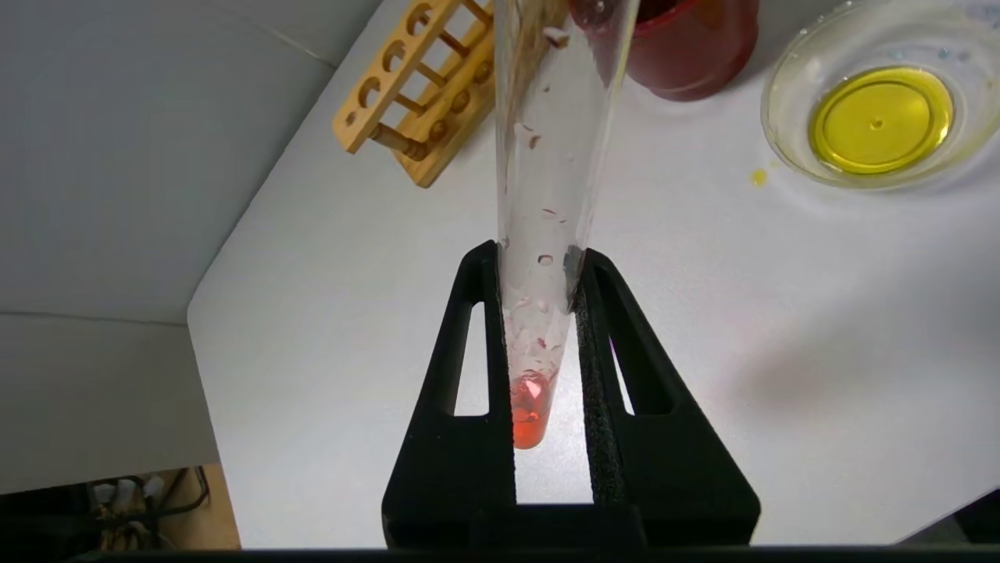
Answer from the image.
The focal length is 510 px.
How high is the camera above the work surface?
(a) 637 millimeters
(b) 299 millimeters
b
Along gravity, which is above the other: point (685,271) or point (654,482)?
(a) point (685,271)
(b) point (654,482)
b
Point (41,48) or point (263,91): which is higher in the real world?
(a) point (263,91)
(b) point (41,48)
b
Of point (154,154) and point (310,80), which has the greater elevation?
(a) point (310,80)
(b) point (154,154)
b
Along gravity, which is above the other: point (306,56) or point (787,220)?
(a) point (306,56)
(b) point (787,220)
a
